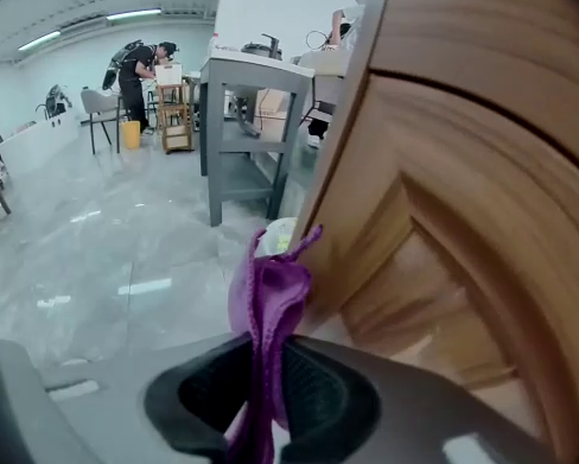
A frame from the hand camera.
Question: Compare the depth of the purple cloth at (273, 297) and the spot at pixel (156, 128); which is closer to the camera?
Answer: the purple cloth at (273, 297)

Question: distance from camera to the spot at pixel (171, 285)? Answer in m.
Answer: 0.633 m

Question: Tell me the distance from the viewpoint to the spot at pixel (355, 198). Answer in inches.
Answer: 3.8 in

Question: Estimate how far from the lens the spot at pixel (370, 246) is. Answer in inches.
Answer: 3.8 in

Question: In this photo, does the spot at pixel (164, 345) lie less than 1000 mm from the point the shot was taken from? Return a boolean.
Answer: true

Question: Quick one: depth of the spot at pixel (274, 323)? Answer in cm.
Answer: 9.5 cm

